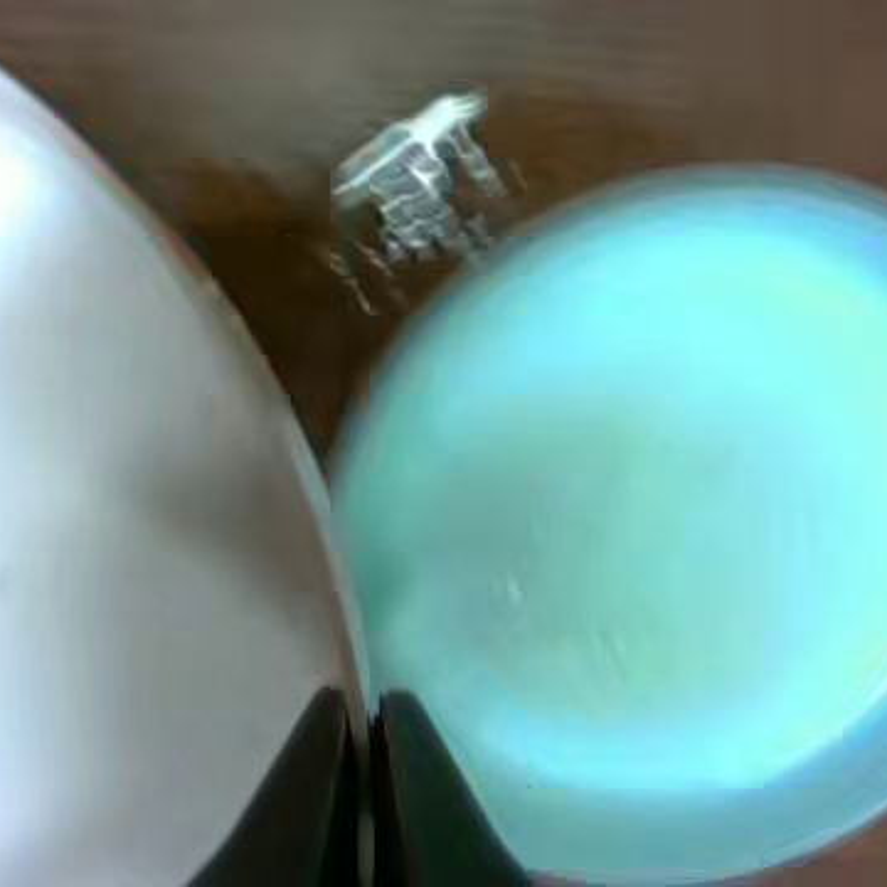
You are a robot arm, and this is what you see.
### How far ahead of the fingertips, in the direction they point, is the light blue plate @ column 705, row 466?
116 mm.

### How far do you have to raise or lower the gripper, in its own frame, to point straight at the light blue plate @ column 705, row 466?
22 mm down.

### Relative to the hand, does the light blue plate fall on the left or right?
Right.

